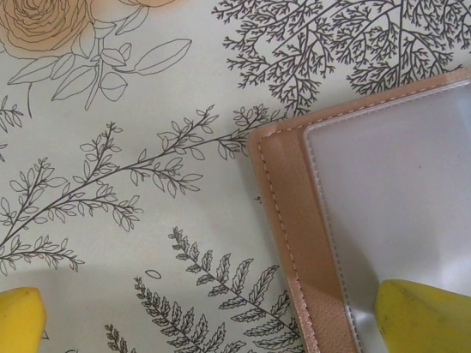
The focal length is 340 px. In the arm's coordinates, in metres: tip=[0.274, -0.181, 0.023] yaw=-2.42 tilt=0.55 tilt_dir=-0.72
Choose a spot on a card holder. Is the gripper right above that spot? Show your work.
Card holder: pixel (365, 178)
Where the gripper would land: (211, 291)
Gap right in the picture ≈ 0.046 m
Gap up in the picture ≈ 0.034 m
Picture right, in the arm's axes = (cos(yaw), sin(yaw)) = (cos(-2.42), sin(-2.42)) = (-0.751, -0.661)
Picture up, in the arm's axes = (-sin(yaw), cos(yaw)) = (0.661, -0.751)
Move = gap right × picture right + gap up × picture up = 0.046 × (-0.751, -0.661) + 0.034 × (0.661, -0.751) = (-0.012, -0.056) m
New position = tip + move = (0.274, -0.181) + (-0.012, -0.056) = (0.262, -0.237) m
Length of the move = √((-0.012)² + (-0.056)²) = 0.057 m
Lined up (within 0.02 m)? 0.057 ≥ 0.02, so no
